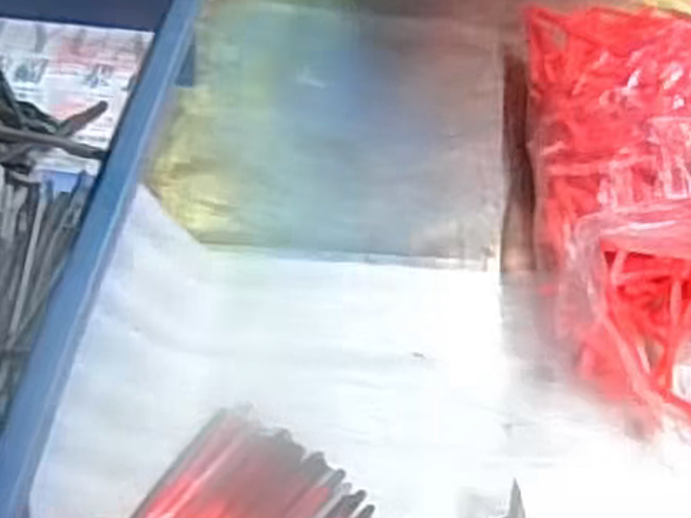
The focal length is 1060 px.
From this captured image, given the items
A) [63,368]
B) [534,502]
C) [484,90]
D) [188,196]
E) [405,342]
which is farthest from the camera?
[484,90]

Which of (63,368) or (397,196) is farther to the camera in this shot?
(397,196)

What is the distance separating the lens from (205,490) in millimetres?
442

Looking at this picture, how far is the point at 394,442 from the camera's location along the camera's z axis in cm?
48.2

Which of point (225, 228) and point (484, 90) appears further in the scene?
point (484, 90)

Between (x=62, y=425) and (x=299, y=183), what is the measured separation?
20.6 cm

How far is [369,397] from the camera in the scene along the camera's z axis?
0.50 meters

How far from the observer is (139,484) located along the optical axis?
45.7cm

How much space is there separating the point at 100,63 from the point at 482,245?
25.9 centimetres

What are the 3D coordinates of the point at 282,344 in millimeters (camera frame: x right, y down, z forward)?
(-31, 41, 513)

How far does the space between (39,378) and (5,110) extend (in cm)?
23.4

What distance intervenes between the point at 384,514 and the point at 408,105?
26.5 cm

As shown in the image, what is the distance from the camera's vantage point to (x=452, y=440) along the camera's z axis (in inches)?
18.95

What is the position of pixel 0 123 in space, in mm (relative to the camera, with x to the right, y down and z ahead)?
(-194, -76, 583)

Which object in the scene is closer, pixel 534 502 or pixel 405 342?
pixel 534 502

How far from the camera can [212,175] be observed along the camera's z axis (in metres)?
0.59

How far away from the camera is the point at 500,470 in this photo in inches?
18.47

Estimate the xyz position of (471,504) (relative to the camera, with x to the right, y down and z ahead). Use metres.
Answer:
(0.054, 0.105, 0.458)

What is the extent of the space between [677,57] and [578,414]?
0.19 metres

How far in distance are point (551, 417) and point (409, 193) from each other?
6.13 inches

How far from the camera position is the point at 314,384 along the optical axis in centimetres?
50.1

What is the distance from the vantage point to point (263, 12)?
0.68 m

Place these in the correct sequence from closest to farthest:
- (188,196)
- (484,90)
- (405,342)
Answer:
(405,342)
(188,196)
(484,90)
